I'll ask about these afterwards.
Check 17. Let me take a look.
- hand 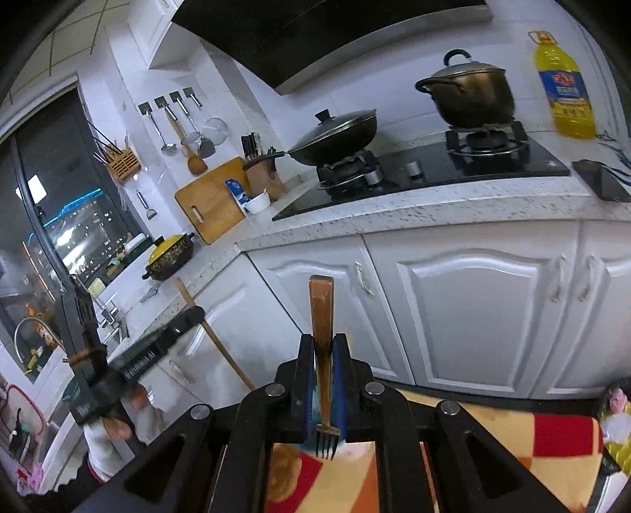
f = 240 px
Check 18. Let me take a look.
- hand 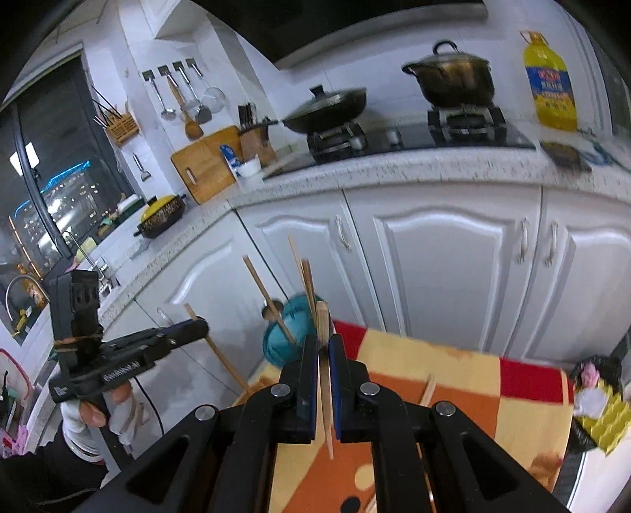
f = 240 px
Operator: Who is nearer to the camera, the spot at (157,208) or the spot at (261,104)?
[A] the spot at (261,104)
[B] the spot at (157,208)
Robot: [B] the spot at (157,208)
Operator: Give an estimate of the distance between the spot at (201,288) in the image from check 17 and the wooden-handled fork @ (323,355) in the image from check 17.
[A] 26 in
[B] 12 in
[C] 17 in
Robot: [A] 26 in
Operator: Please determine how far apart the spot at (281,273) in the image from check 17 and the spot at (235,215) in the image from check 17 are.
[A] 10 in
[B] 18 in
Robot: [B] 18 in
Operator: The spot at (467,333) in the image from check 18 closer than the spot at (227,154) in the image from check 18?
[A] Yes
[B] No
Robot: [A] Yes
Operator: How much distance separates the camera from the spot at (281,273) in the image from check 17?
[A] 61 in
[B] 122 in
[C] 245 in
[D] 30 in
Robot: [D] 30 in
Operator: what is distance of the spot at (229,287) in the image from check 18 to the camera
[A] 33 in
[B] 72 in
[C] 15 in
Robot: [A] 33 in
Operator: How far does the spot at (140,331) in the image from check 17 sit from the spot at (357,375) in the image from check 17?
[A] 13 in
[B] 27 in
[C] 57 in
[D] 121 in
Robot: [B] 27 in
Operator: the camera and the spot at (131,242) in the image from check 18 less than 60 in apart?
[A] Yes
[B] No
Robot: [A] Yes
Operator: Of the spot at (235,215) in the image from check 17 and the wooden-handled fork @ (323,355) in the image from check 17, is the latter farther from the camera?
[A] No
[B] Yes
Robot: [A] No
